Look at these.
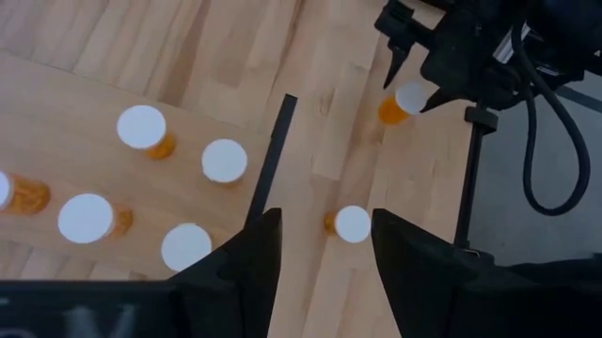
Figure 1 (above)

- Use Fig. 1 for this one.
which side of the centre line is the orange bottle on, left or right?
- right
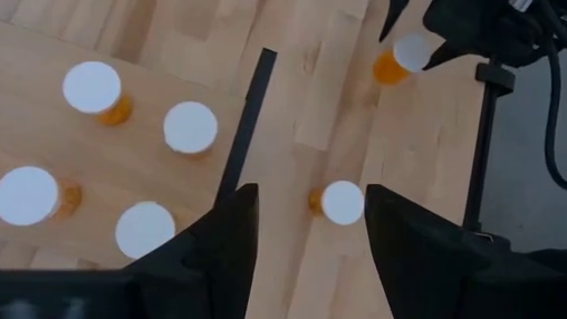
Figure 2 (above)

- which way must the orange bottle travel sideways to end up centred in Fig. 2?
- left
